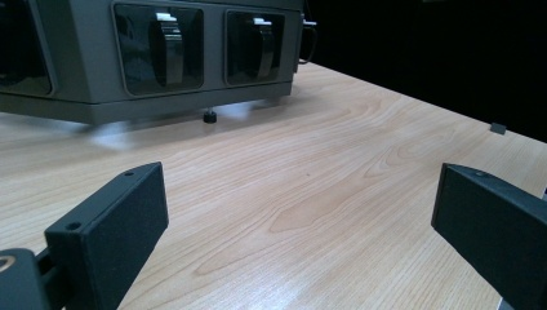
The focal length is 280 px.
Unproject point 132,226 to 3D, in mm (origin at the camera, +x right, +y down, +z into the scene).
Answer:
(-37, 19, 74)

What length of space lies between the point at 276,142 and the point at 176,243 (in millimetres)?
176

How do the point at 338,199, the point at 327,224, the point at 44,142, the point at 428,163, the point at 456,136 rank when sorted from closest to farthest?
1. the point at 327,224
2. the point at 338,199
3. the point at 44,142
4. the point at 428,163
5. the point at 456,136

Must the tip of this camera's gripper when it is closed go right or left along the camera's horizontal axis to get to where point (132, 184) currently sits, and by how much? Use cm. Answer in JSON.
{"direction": "left", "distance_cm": 5.0}

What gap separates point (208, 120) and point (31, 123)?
189 millimetres

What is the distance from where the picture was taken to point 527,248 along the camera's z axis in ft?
0.215

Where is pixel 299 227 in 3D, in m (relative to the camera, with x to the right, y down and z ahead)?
(0.021, 0.056, 0.212)

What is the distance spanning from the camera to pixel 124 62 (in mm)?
264

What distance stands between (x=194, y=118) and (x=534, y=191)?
0.401 m

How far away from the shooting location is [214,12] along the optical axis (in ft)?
0.972

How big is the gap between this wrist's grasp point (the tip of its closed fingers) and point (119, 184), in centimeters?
6.4

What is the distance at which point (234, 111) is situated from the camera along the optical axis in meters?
0.397

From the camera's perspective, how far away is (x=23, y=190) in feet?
0.668

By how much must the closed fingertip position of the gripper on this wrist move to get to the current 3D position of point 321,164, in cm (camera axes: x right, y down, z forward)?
(4.2, 0.4, 18.5)

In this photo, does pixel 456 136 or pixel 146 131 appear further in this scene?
pixel 456 136

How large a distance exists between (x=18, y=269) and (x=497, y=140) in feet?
1.774

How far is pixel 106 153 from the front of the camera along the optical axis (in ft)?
0.877

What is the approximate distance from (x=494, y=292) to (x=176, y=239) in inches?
8.38

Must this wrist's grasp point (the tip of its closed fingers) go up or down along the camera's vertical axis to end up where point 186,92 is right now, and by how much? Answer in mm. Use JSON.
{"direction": "up", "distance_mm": 77}

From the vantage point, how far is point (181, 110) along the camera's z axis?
0.324 m

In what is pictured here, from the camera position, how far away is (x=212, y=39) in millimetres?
307

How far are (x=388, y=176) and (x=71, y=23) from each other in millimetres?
325

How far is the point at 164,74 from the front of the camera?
27.9 centimetres

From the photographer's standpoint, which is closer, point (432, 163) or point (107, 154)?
point (107, 154)

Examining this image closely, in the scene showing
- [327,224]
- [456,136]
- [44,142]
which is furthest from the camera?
[456,136]

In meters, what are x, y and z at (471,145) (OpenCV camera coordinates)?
(0.283, -0.013, 0.394)

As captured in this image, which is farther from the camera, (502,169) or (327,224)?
(502,169)
